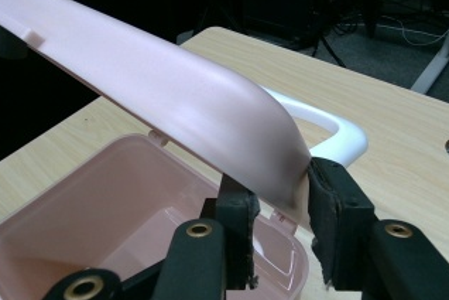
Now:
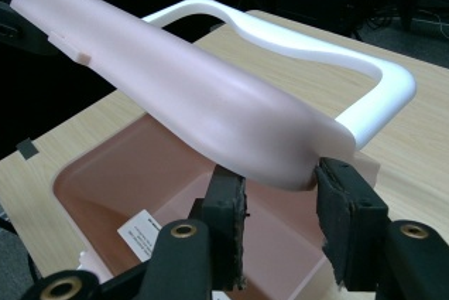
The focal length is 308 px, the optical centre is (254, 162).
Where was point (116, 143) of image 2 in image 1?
[56, 195]
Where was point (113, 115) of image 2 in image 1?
[66, 146]
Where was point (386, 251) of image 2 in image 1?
on the gripper
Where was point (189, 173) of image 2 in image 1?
[145, 211]
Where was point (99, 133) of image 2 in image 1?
[50, 167]
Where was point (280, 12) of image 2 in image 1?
[247, 19]
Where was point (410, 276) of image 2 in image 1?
on the gripper
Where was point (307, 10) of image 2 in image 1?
[274, 18]
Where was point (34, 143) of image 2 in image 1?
out of view
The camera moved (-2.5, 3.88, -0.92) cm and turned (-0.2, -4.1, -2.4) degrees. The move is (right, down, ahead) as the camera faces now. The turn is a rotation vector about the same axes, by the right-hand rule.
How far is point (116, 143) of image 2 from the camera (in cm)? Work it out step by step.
In image 1: (56, 195)
Lens distortion: small
Without the rotation = (56, 195) rotated by (0.2, 4.1, 2.4) degrees = (85, 185)
Shift in y = 185 - 143 = 42 px
Pixels from centre = 185 - 162 = 23 px
Depth = (focal length * move down - pixels from centre * move ahead) / shift = (308 * 3.88 - 23 * (-0.92)) / 42 = (1195.04 - (-21.16)) / 42 = 1216.2 / 42 = 29.0 cm
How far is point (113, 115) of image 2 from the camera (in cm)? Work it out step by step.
In image 1: (66, 146)
Lens distortion: small
Without the rotation = (66, 146) rotated by (0.2, 4.1, 2.4) degrees = (96, 138)
Shift in y = 138 - 115 = 23 px
Pixels from centre = 138 - 162 = -24 px
Depth = (focal length * move down - pixels from centre * move ahead) / shift = (308 * 3.88 - (-24) * (-0.92)) / 23 = (1195.04 - 22.08) / 23 = 1172.96 / 23 = 51.0 cm
